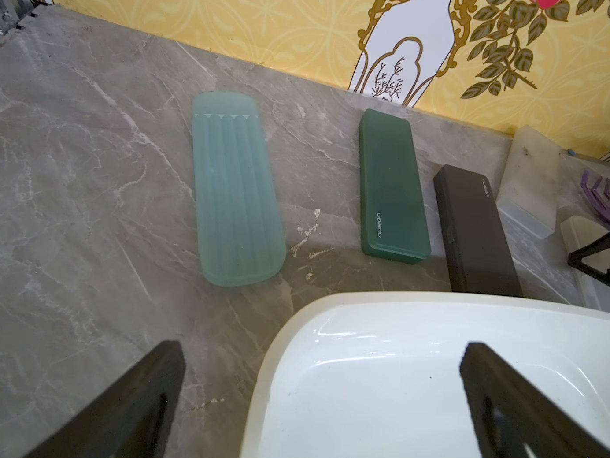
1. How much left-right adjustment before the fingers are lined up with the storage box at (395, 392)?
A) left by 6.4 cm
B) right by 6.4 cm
B) right by 6.4 cm
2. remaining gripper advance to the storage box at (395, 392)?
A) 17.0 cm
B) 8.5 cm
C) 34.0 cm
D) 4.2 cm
B) 8.5 cm
